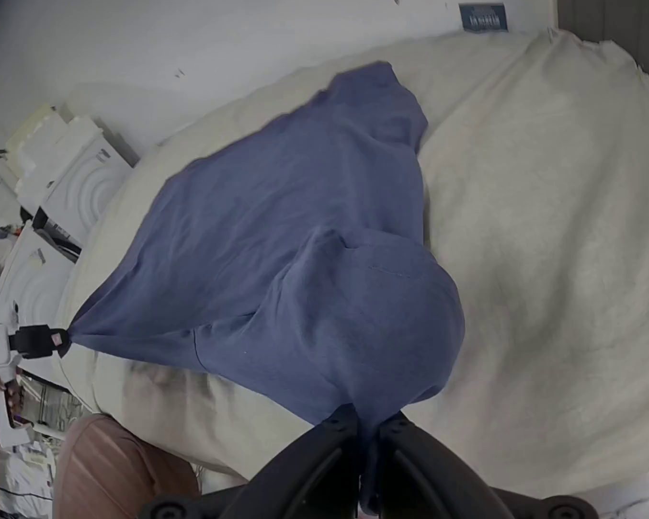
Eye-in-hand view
- the surface at (484,176) camera distance: 24 centimeters.
- nearer the camera, the surface at (186,180) or the surface at (306,139): The surface at (306,139).
- Euclidean the surface at (319,53)–the surface at (306,139): 82 centimeters.
- Distance (the surface at (484,176), the surface at (252,294)): 27 centimeters.
- the surface at (325,435) ↔ the surface at (595,261) distance: 24 centimeters.
- estimated depth of the surface at (325,435): 8 centimeters.
